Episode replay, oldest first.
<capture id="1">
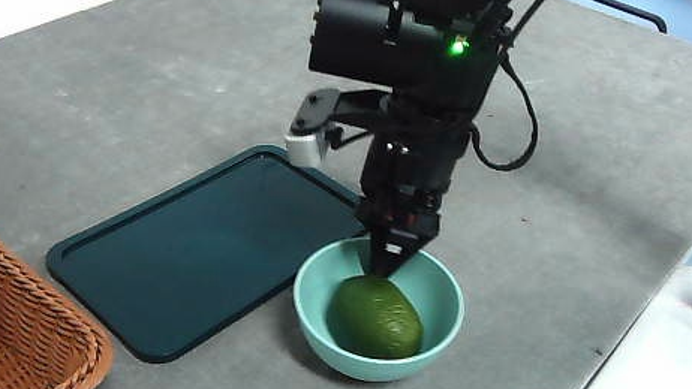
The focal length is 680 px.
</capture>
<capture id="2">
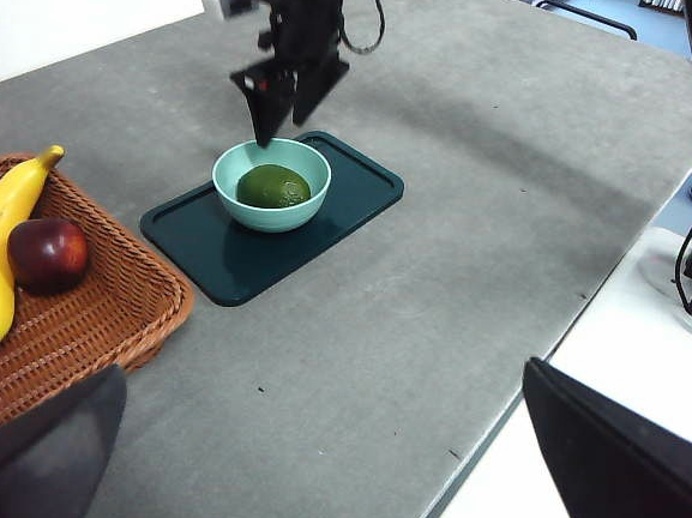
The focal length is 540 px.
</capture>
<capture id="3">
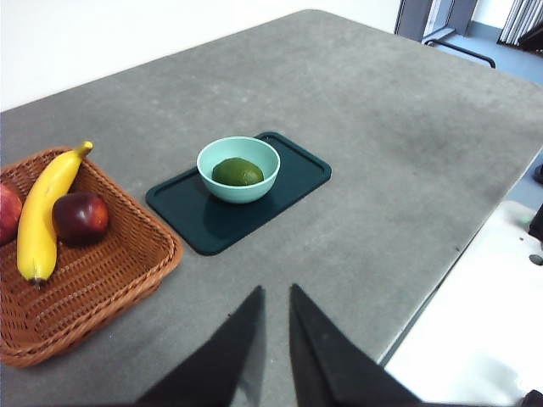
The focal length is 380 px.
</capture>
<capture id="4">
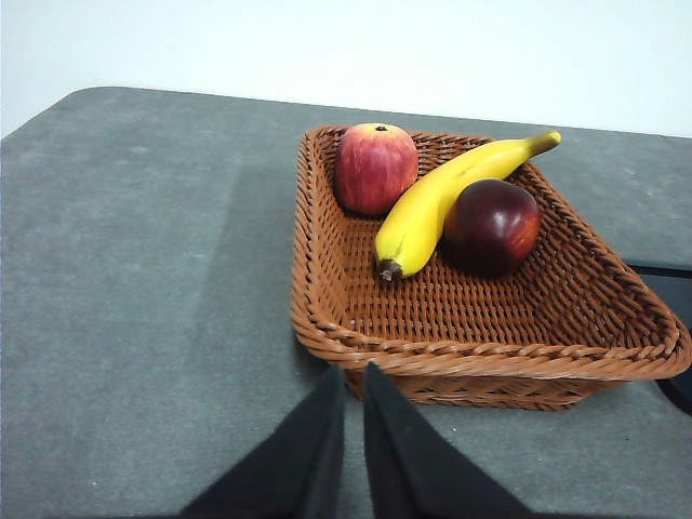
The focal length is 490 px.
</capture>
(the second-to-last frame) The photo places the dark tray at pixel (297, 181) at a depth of 62 centimetres.
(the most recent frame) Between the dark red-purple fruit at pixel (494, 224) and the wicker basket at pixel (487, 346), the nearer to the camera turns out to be the wicker basket.
